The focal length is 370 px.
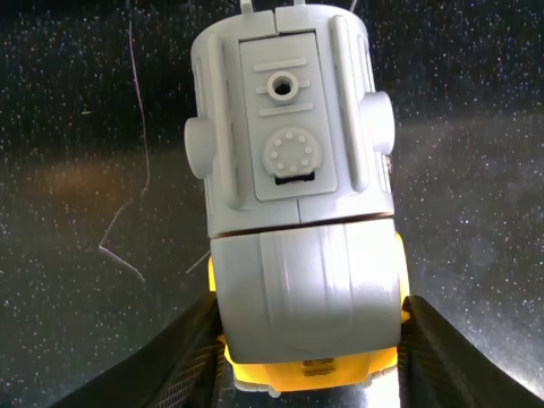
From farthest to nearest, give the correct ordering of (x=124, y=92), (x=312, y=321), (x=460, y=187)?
1. (x=124, y=92)
2. (x=460, y=187)
3. (x=312, y=321)

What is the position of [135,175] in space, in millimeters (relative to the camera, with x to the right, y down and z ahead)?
(-57, -12, 158)

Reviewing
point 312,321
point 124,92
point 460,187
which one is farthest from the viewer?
point 124,92

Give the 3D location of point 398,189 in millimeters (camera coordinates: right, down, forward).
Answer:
(52, -6, 147)

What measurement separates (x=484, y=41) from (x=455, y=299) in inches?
4.45

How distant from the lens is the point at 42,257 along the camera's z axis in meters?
0.155

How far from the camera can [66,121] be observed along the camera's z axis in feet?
0.543

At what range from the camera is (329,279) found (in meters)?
0.081

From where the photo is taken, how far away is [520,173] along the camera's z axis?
14.4 cm

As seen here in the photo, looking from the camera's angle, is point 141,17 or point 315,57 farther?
point 141,17

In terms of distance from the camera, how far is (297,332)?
8.1 cm

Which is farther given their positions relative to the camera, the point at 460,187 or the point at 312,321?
the point at 460,187

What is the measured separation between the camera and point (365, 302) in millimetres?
81

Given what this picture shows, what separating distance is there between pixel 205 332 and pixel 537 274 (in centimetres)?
13.2

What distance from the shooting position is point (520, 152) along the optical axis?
5.74 inches

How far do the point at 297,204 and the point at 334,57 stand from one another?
0.120ft

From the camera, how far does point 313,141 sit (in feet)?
0.269

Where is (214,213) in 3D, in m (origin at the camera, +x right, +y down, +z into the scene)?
(-0.013, 0.002, 0.087)

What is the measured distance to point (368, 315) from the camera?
0.080 meters

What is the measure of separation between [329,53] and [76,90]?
13.0 centimetres

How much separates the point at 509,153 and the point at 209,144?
12.8 cm

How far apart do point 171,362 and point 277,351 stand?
25 millimetres

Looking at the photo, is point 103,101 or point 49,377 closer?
point 49,377
